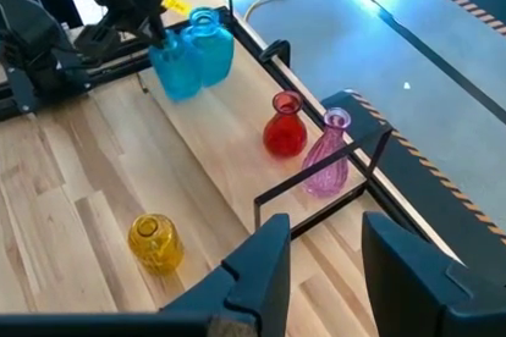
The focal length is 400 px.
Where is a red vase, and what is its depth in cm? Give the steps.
Location: (286, 131)
Opposite edges: (267, 124), (303, 124)
Size in the image = 303 - 267 = 36 px
Real size ≈ 5.4 cm
Depth = focal length · real size / size in the image = 400 · 5.4 / 36 = 60.0 cm
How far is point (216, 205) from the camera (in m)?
0.624
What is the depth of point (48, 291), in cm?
53.4
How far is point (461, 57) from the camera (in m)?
2.135
